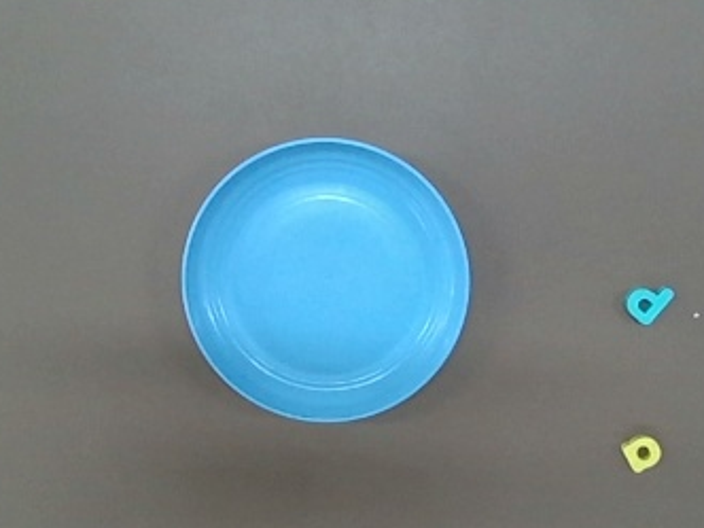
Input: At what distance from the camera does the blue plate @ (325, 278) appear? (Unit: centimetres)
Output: 58.2
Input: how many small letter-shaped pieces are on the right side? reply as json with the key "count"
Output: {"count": 2}
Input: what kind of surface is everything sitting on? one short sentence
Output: it's all on a plain, flat, grayish-brown surface.
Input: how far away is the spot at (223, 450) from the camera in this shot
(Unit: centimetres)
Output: 60.4
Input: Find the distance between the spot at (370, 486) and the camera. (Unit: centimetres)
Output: 60.8
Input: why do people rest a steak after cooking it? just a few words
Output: to keep it juicy
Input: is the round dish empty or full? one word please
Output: empty
